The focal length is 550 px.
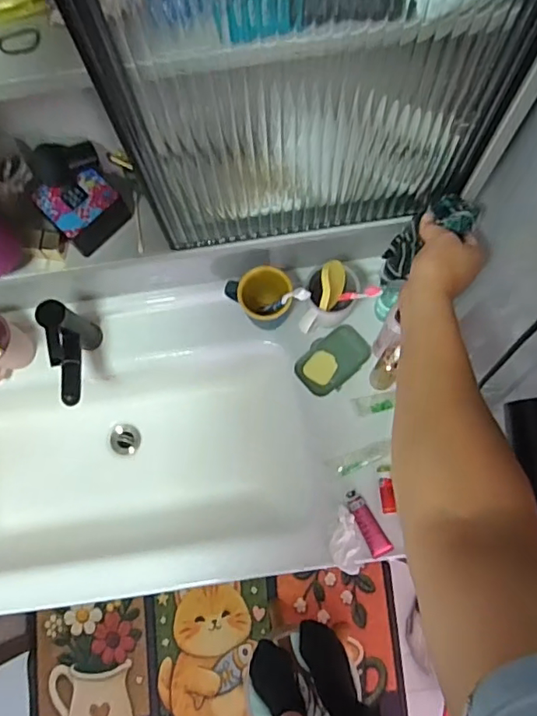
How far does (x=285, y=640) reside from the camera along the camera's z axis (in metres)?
1.273

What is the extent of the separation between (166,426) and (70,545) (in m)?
0.285

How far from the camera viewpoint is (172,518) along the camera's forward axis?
3.124 feet

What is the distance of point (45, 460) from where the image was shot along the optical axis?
3.316 feet

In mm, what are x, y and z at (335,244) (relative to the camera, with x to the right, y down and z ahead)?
(112, -182, 933)

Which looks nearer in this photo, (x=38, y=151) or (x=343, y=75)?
(x=343, y=75)

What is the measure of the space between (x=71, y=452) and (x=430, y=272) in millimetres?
774

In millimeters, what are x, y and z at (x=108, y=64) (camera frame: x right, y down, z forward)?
(-99, -179, 363)

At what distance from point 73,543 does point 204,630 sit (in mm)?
908

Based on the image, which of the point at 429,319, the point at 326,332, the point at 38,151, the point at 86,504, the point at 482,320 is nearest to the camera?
the point at 429,319

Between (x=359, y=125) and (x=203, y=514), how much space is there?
668 millimetres

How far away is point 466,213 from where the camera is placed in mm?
566

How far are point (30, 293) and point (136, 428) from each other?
310mm

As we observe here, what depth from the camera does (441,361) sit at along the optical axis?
0.457 meters

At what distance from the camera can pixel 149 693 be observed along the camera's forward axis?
163.3 cm

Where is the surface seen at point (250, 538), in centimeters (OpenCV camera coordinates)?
(-3.1, 30.4, 88.6)

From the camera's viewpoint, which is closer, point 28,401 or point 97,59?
point 97,59

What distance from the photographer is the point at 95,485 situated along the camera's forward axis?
1.046 metres

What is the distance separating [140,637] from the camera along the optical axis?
1.672 metres

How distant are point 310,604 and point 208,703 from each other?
0.449 metres

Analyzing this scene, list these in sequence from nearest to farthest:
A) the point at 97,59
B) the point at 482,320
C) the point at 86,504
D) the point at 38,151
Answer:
1. the point at 97,59
2. the point at 38,151
3. the point at 482,320
4. the point at 86,504

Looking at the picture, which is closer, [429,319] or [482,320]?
[429,319]

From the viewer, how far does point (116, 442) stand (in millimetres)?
1061
